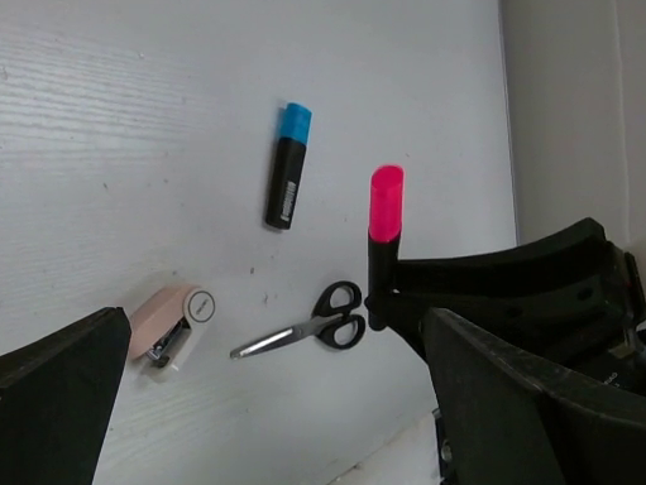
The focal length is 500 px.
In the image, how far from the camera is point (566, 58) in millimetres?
809

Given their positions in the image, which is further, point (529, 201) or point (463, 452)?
point (529, 201)

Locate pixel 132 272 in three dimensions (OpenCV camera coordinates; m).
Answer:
(-0.123, 0.019, 0.312)

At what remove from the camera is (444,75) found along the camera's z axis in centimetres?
65.3

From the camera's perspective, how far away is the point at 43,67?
278 millimetres

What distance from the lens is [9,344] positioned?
255 millimetres

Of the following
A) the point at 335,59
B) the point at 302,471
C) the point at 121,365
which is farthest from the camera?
the point at 335,59

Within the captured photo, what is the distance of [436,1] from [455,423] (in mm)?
640

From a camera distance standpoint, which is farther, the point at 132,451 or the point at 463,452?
the point at 132,451

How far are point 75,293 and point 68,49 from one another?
5.74 inches

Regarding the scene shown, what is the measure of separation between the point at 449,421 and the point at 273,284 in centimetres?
28.7

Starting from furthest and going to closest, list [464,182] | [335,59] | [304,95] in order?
[464,182] → [335,59] → [304,95]

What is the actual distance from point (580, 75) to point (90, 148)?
76.8cm

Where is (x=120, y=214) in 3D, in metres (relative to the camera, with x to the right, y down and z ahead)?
(-0.129, -0.018, 0.309)

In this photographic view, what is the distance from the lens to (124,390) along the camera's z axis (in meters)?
0.30

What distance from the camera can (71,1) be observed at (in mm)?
293

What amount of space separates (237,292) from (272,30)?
0.730 feet

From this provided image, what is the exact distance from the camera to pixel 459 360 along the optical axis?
12.1 cm

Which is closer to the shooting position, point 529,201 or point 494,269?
point 494,269

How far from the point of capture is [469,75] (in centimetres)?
71.0

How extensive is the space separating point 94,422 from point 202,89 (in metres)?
0.29

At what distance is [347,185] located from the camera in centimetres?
48.7

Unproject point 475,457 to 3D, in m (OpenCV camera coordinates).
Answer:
(0.034, 0.048, 0.109)
